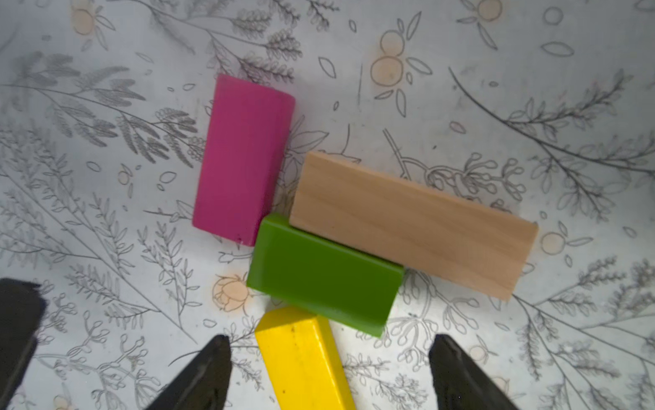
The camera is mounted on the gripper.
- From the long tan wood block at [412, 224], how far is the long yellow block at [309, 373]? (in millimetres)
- Best guess: 76 mm.
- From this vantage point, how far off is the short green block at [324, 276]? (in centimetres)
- Roughly 11.8 cm from the viewpoint.
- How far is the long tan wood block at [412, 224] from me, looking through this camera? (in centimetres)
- Around 10.8 cm.
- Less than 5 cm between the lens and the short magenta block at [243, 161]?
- nope
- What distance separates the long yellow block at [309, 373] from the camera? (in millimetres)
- 127 mm or so.
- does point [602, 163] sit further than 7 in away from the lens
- nope
